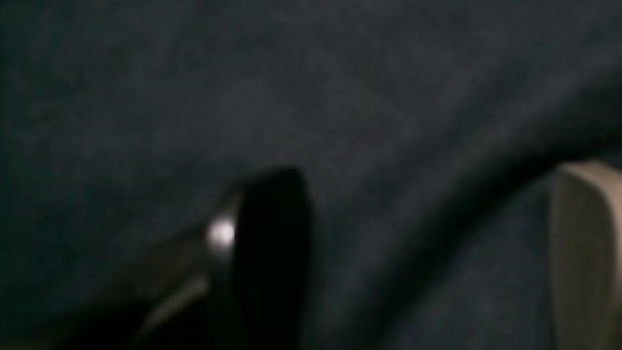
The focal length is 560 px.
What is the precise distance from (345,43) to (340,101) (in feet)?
0.04

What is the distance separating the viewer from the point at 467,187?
0.10 metres

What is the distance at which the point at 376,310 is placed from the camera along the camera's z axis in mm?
100

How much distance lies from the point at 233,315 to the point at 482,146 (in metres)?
0.05

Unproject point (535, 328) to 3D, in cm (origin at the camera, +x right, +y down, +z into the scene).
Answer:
(4.0, 2.8, 9.3)

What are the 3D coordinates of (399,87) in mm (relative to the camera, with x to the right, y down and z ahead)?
(20, -19, 125)

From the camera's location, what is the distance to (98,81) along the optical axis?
146 mm

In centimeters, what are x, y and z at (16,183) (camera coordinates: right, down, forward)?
(-5.9, 0.3, 13.3)

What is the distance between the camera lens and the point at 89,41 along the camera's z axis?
0.497ft

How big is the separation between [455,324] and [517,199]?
27mm

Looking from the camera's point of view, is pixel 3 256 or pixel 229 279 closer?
pixel 229 279

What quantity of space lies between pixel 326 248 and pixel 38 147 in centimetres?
6.7

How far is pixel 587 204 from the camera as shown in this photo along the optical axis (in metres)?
0.08

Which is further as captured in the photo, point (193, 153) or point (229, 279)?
point (193, 153)

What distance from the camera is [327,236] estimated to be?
4.35 inches

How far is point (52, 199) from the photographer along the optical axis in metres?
0.13

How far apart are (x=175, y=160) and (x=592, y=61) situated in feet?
0.30

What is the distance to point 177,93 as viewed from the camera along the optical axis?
0.461 feet

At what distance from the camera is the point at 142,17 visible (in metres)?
0.15
